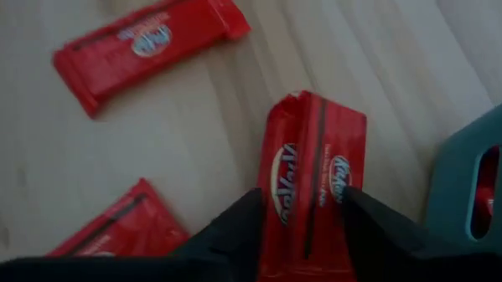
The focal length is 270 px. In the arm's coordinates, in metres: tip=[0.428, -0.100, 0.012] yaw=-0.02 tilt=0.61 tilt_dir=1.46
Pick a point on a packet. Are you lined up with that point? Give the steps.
Packet: pixel (306, 180)
Where the gripper would land, going straight down: (296, 198)
Gap right in the image ≈ 0.002 m
Gap up in the image ≈ 0.005 m
Image right, in the arm's axes = (cos(yaw), sin(yaw)) = (cos(-0.02), sin(-0.02)) = (1.000, -0.020)
Image up, in the arm's axes = (-sin(yaw), cos(yaw)) = (0.020, 1.000)
Move = gap right * image right + gap up * image up = 0.002 * (1.000, -0.020) + 0.005 * (0.020, 1.000) = (0.002, 0.005) m
New position = tip + move = (0.428, -0.100) + (0.002, 0.005) = (0.430, -0.095) m
Distance to move = sqrt(0.002^2 + 0.005^2) = 0.005 m
Lined up (within 0.02 m)? 0.005 < 0.02, so yes
